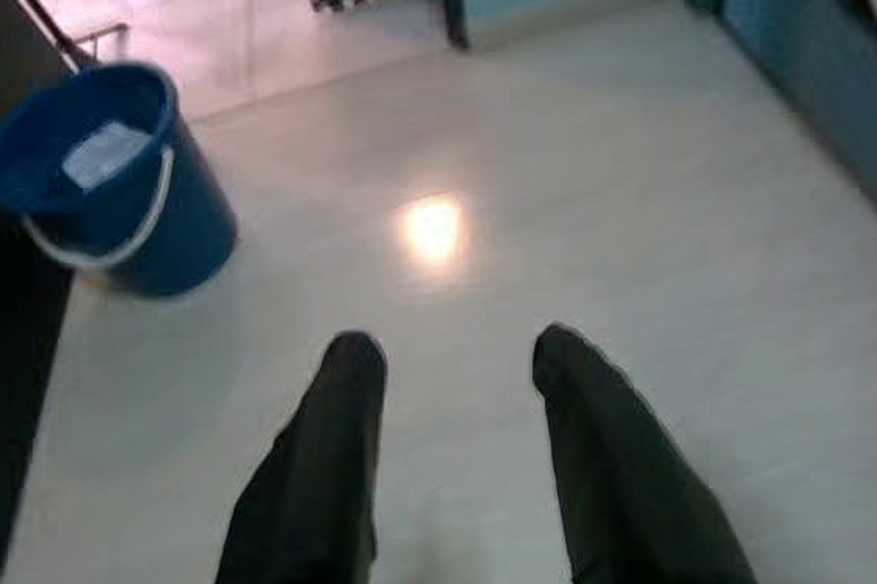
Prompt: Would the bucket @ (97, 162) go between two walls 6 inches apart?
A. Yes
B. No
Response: B

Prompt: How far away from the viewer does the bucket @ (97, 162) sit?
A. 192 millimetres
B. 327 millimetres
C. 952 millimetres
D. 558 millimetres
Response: C

